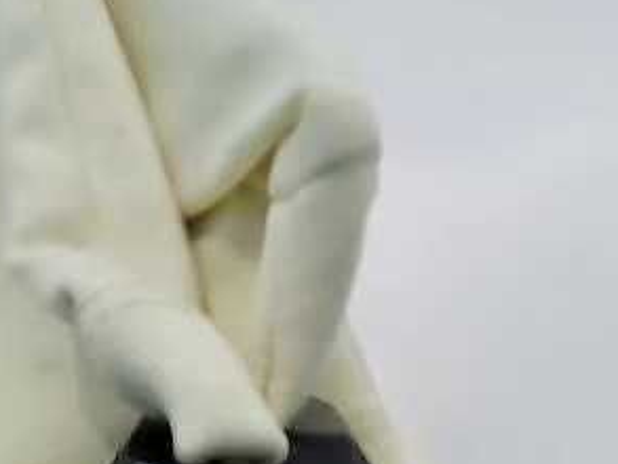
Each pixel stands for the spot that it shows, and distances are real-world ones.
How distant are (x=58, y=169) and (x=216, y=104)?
30 mm

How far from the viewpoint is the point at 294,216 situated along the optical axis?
87 millimetres

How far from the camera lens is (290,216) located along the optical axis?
8.7cm

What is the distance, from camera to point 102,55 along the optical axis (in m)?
0.136

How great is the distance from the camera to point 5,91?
0.128 metres

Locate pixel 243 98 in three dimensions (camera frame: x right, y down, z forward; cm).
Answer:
(-1.1, -2.1, 11.1)

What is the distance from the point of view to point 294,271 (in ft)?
0.270

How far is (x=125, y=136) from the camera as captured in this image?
12.1 centimetres

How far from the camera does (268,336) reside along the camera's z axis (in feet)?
0.255

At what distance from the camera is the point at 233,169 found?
4.12 inches

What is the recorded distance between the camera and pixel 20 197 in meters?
0.113

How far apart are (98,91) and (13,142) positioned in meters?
0.019

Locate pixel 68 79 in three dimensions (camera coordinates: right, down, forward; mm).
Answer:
(-47, -30, 130)

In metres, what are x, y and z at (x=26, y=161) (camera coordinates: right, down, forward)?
(-0.050, -0.013, 0.115)
